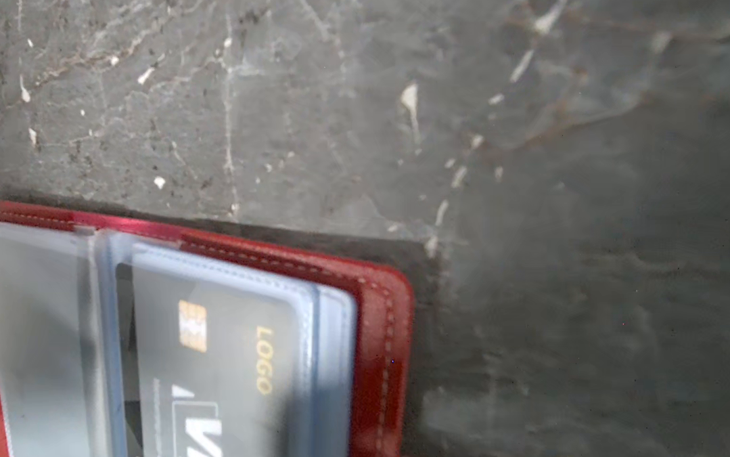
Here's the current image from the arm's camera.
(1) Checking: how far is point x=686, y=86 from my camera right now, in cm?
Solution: Roughly 8.1cm.
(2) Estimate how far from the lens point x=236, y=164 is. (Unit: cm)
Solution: Maybe 10.4cm.
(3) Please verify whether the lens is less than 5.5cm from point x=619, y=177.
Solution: No.
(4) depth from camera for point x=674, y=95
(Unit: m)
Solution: That's 0.082m.
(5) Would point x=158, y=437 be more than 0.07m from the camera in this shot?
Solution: Yes.
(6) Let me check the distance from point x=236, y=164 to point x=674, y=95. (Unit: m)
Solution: Somewhere around 0.077m.
